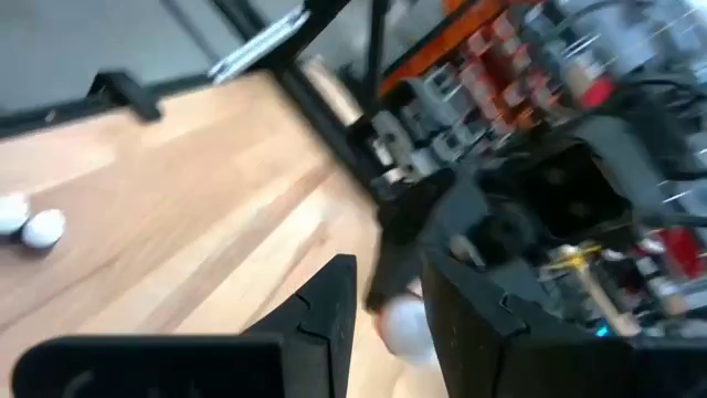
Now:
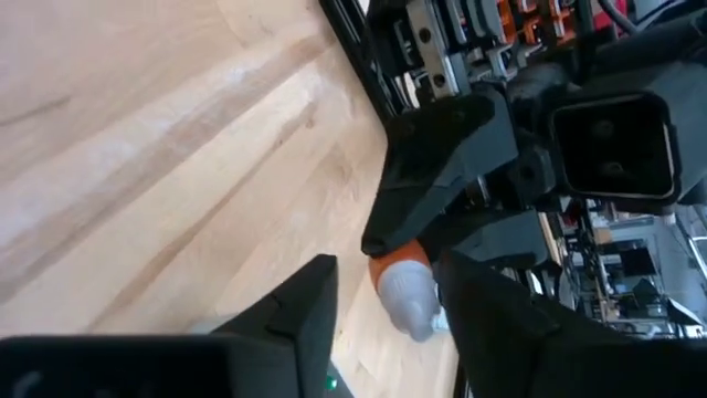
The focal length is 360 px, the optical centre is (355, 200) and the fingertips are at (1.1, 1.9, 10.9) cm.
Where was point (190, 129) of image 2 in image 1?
[215, 265]
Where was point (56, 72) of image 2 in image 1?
[107, 242]
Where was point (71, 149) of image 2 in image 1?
[115, 301]
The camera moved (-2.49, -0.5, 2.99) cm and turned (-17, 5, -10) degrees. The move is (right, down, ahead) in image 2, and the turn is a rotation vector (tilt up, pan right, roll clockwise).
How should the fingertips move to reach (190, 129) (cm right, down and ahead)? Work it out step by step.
In image 1: (215, 265)
Lens distortion: small
Corrected for the turn = (215, 265) rotated by (17, -5, 10) degrees = (177, 129)
Disparity in x = 177 - 190 = -13 px
Pixels from centre = 177 - 355 = -178 px
Depth = (focal length × move right - pixels from centre × move ahead) / disparity = (360 × (-2.49) - (-178) × 2.99) / (-13) = (-896.4 - (-532.22)) / (-13) = -364.18 / (-13) = 28.0 cm
Right of the camera = (x - centre x) × depth / focal length = (190 - 355) × 28.0 / 360 = -12.8 cm
Down from the camera = (y - centre y) × depth / focal length = (129 - 200) × 28.0 / 360 = -5.5 cm
Offset = (right, down, depth) - fingertips = (-12.8, -5.5, 28.0) - (1.1, 1.9, 10.9) = (-13.9, -7.4, 17.1) cm
Would closing now pinch that exact spot? no
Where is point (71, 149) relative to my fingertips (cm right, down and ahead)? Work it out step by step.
In image 1: (115, 301)
Lens distortion: small
Corrected for the turn = (115, 301) rotated by (17, -5, 10) degrees = (67, 148)
Disparity in x = 67 - 71 = -4 px, too small to triangulate
Estimated depth ≈ 21.5 cm
Right of the camera ≈ -17.2 cm
Down from the camera ≈ -3.1 cm
Offset = (right, down, depth) - fingertips = (-17.2, -3.1, 21.5) - (1.1, 1.9, 10.9) = (-18.3, -5.0, 10.6) cm
Would closing now pinch that exact spot? no
